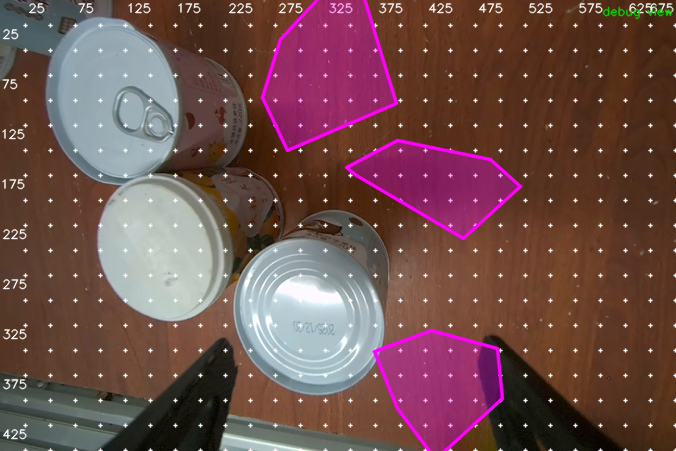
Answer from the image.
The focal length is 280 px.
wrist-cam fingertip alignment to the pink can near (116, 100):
Left: 11.5 cm / up: 6.2 cm
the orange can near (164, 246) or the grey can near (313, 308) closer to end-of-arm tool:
The grey can
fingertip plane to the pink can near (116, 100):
8.2 cm
